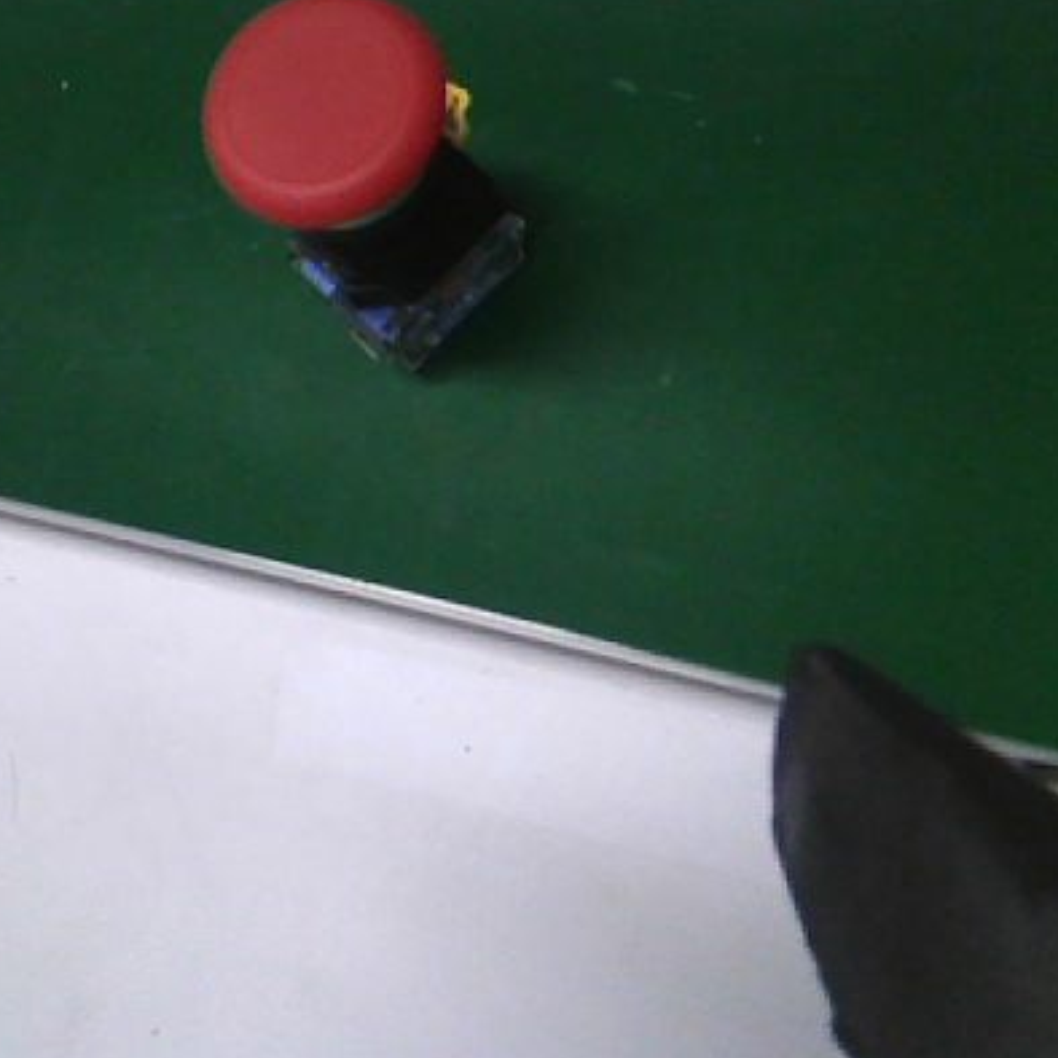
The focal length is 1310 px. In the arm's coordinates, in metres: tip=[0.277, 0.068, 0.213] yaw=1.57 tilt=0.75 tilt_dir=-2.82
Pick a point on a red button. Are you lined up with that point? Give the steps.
Red button: pixel (323, 119)
Going straight down, the gripper lands at: (598, 822)
Error right in the picture ≈ -0.011 m
Error up in the picture ≈ 0.087 m
Picture right, in the arm's axes = (cos(yaw), sin(yaw)) = (cos(1.57), sin(1.57)) = (0.001, 1.000)
Picture up, in the arm's axes = (-sin(yaw), cos(yaw)) = (-1.000, 0.001)
Move = error right × picture right + error up × picture up = -0.011 × (0.001, 1.000) + 0.087 × (-1.000, 0.001) = (-0.087, -0.011) m
New position = tip + move = (0.277, 0.068) + (-0.087, -0.011) = (0.190, 0.057) m
Distance to move = √((-0.087)² + (-0.011)²) = 0.088 m
Lined up (within 0.02 m)? 0.088 ≥ 0.02, so no
